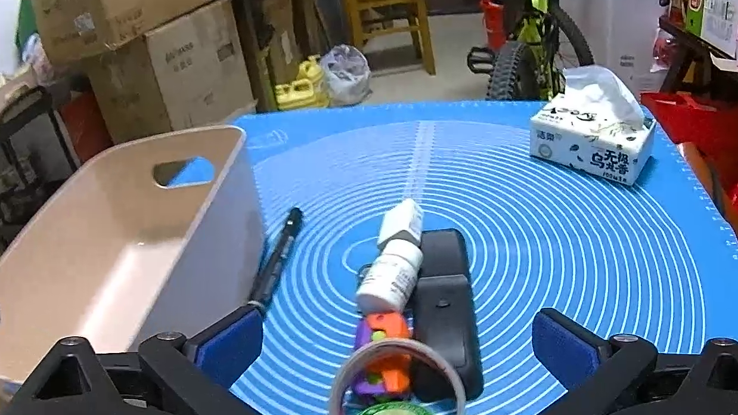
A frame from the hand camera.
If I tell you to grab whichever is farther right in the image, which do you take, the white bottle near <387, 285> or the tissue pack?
the tissue pack
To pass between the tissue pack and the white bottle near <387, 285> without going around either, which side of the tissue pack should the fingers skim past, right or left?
left
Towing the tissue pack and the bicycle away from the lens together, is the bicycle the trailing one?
no
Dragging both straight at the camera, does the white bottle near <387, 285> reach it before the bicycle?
yes
